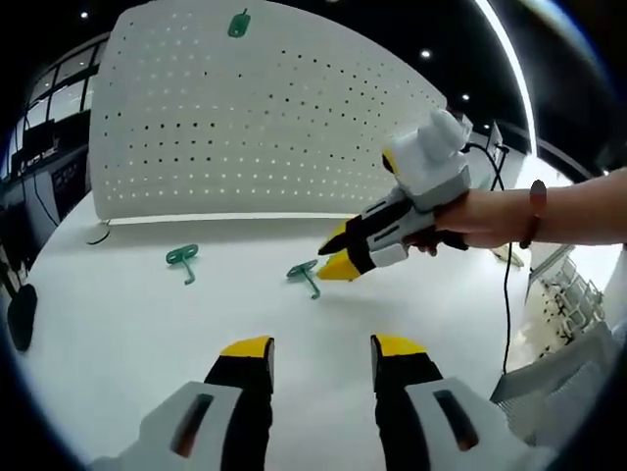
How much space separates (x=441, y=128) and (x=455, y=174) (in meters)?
0.038

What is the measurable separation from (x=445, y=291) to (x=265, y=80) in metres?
0.433

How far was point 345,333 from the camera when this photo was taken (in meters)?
0.195

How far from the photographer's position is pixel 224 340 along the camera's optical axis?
0.505 feet

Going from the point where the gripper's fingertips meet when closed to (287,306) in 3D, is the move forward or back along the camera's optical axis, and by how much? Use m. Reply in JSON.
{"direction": "forward", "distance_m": 0.083}

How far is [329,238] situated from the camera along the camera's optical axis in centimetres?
24.9

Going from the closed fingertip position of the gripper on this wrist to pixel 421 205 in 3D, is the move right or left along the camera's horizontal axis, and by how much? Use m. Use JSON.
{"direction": "right", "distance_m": 0.091}

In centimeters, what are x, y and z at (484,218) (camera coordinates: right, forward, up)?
(14.5, 13.8, 1.9)

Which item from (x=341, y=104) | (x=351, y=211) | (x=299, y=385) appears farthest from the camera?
(x=351, y=211)

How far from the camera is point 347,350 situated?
17.7cm

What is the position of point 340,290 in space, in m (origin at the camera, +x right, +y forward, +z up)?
(0.027, 0.248, -0.062)

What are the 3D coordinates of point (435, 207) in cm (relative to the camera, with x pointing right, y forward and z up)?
(10.2, 16.0, 2.9)

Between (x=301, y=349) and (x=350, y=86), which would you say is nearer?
(x=301, y=349)

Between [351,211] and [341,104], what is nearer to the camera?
[341,104]

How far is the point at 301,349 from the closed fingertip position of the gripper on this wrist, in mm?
66

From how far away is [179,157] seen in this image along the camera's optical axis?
0.762 ft

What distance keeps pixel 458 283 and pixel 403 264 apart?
129 millimetres

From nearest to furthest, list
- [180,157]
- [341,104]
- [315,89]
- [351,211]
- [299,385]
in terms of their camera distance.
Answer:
[299,385] → [180,157] → [315,89] → [341,104] → [351,211]

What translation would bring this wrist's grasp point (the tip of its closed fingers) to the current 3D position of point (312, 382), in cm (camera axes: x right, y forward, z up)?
(-0.3, 1.8, -6.6)

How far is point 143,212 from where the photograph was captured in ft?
0.792

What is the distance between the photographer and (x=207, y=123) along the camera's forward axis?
0.225 meters

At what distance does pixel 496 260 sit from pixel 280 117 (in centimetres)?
74.5

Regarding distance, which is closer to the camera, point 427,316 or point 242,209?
point 427,316

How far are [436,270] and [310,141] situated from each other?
1.073 feet

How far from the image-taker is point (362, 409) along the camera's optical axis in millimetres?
126

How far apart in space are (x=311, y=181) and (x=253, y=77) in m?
0.206

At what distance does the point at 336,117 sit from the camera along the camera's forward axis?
1.000 feet
